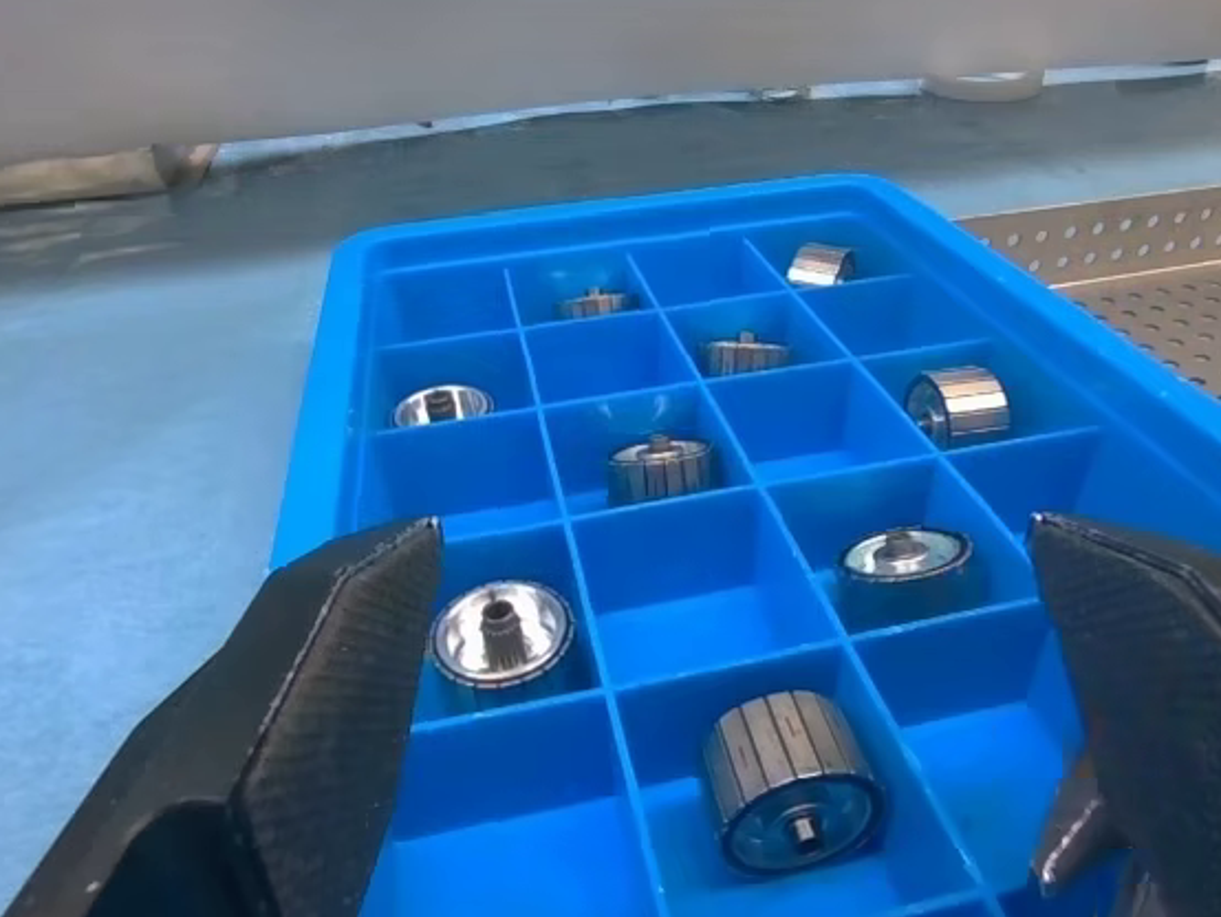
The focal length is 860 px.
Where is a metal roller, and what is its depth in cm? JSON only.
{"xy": [662, 466], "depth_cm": 25.2}
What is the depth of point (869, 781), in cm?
16.9
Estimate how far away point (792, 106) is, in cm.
69.2
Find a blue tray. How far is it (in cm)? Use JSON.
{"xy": [547, 858], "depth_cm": 18.3}
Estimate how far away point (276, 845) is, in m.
0.06
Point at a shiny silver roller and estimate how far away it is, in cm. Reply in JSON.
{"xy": [794, 790], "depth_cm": 16.6}
